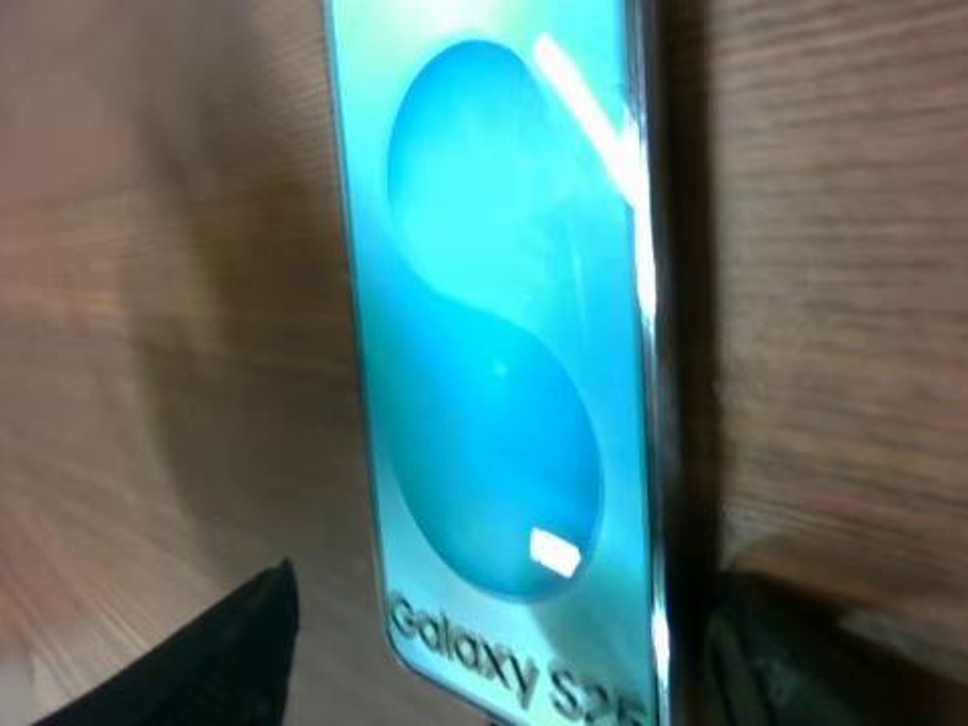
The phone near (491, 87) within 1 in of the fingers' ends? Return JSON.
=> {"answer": false}
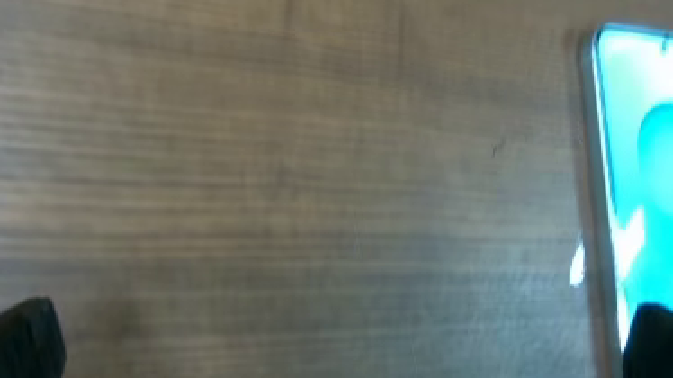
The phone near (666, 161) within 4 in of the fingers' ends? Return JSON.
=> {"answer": false}
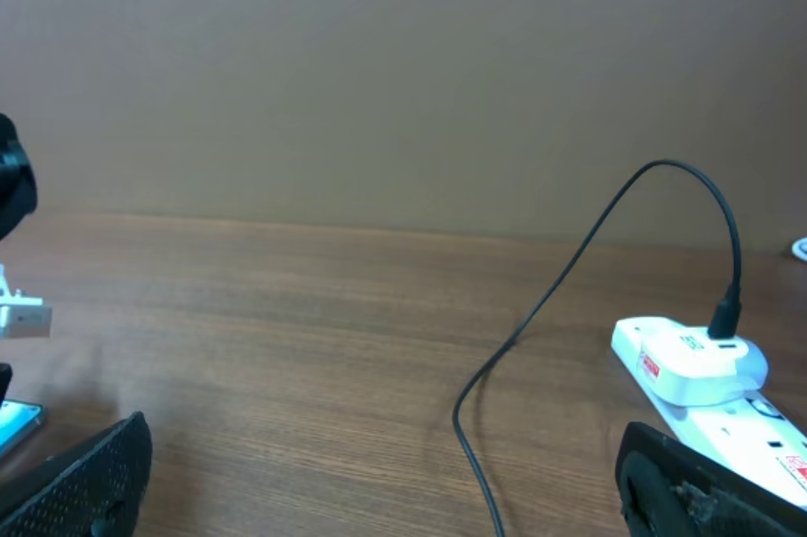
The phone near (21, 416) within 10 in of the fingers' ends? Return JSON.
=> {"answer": false}
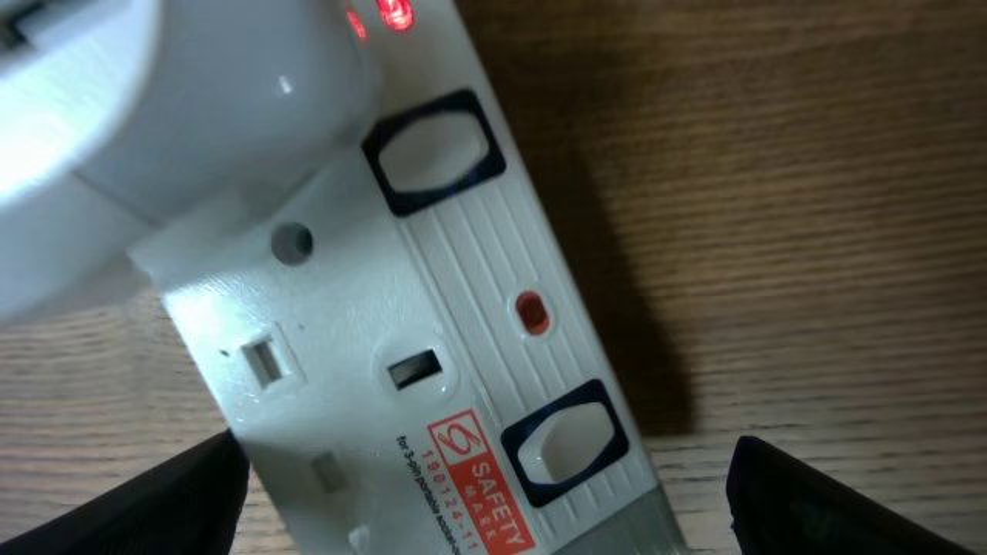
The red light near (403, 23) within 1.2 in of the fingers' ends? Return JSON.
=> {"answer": false}
